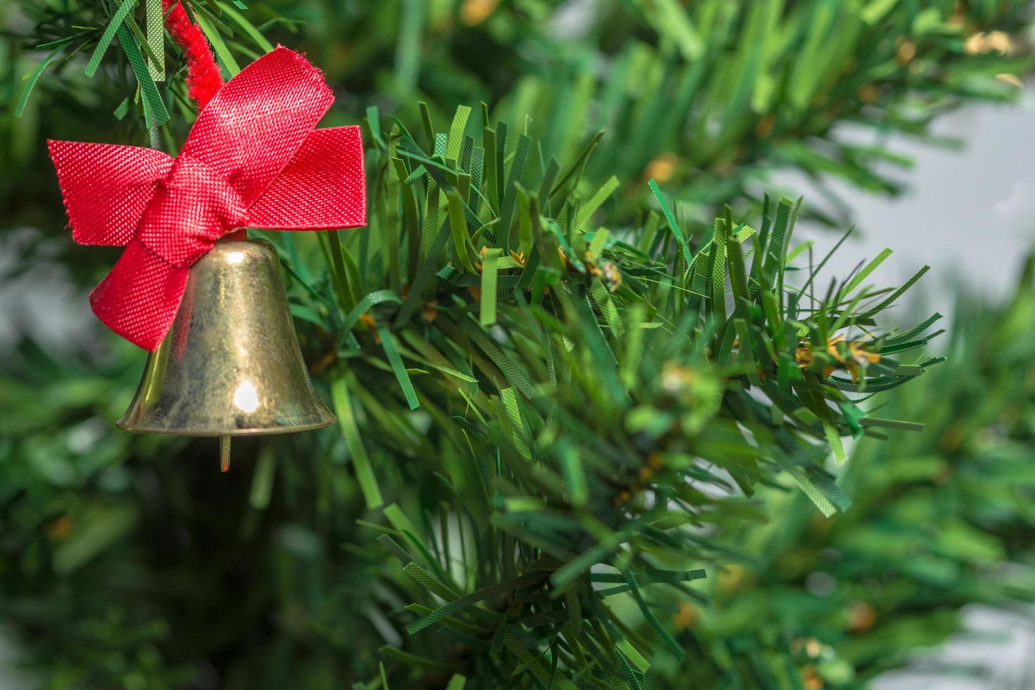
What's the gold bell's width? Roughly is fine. Maybe 3 cm.
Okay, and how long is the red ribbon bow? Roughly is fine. Maybe 4 cm.
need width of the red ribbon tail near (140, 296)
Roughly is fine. Somewhere near 1 cm.
